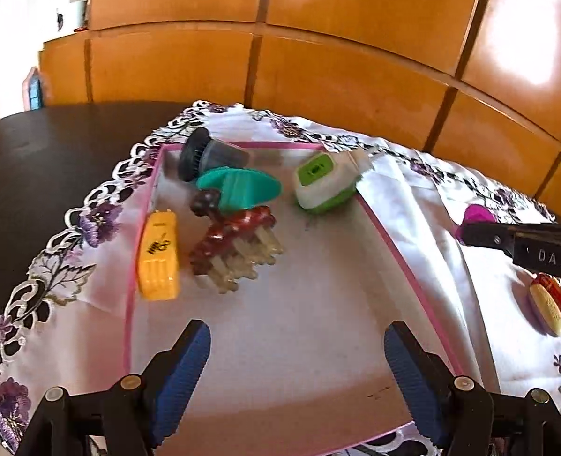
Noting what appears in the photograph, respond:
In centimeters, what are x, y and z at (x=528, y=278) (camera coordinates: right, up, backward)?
(34.0, -6.3, -28.3)

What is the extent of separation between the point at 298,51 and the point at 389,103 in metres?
0.20

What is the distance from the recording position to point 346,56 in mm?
450

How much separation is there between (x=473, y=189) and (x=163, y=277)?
50.3cm

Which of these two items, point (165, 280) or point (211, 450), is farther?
point (165, 280)

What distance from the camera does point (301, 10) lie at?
40.1cm

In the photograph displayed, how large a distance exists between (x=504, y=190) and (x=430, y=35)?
34.7 cm

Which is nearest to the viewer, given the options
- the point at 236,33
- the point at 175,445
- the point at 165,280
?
the point at 175,445

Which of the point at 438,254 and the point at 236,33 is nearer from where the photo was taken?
the point at 438,254

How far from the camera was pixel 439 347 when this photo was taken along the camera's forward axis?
6.21 inches

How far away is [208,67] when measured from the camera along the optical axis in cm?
48.5

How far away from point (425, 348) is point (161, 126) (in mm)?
442

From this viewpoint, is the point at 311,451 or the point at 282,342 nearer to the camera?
the point at 311,451

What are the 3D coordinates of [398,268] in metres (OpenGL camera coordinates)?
(0.090, -0.031, -0.207)

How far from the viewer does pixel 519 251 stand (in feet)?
0.40

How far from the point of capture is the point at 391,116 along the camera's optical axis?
1.687 ft

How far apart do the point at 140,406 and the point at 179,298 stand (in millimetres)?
129

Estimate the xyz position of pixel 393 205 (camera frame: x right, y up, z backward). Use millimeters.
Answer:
(136, 28, -328)

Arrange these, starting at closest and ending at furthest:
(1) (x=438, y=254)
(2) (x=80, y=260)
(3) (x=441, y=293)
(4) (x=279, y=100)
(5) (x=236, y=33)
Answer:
1. (2) (x=80, y=260)
2. (3) (x=441, y=293)
3. (1) (x=438, y=254)
4. (5) (x=236, y=33)
5. (4) (x=279, y=100)

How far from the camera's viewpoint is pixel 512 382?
0.16 meters

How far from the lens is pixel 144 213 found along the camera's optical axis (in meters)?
0.21

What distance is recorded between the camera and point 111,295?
0.18 metres

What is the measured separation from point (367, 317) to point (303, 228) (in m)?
0.10
